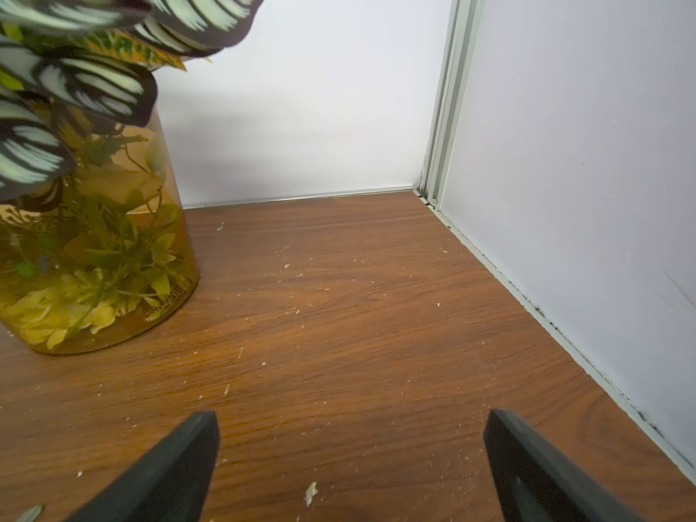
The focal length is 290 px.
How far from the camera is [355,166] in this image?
48.8 centimetres

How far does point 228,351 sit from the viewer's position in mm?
241

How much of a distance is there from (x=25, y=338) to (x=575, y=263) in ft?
1.635

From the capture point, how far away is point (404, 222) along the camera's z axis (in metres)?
0.431

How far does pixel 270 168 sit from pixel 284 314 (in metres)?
0.258

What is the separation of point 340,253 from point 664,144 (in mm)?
296

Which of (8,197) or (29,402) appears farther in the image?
(29,402)

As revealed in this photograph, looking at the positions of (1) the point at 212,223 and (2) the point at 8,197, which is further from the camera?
(1) the point at 212,223

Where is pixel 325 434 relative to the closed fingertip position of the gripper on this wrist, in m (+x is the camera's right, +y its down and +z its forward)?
(-0.013, 0.055, 0.096)

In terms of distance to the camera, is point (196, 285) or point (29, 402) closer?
point (29, 402)

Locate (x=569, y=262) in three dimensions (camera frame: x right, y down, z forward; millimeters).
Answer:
(235, 1, 317)

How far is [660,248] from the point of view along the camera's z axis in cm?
24.1

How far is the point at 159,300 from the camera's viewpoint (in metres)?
0.251

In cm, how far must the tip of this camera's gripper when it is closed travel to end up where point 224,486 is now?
12.1

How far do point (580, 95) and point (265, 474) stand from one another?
401 mm

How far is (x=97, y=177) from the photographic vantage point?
189 mm

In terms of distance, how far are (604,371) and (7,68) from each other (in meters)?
0.458

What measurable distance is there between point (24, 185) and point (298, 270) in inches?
9.21

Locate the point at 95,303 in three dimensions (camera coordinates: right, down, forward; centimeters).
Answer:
(-19.4, 3.1, 21.9)

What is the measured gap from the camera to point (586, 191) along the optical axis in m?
0.294

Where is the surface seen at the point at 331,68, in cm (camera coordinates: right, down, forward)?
(-2.3, -25.0, 40.8)

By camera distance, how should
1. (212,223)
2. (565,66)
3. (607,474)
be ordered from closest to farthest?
1. (607,474)
2. (565,66)
3. (212,223)

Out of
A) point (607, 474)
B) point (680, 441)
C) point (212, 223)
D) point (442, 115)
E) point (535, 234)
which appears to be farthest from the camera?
point (442, 115)

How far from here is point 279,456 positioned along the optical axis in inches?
7.05

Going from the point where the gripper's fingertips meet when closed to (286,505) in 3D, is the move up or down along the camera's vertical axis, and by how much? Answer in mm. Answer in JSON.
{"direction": "down", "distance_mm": 74}

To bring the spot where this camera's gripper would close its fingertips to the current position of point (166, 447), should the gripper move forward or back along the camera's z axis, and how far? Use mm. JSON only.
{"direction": "back", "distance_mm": 24}

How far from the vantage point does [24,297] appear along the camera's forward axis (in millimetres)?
199
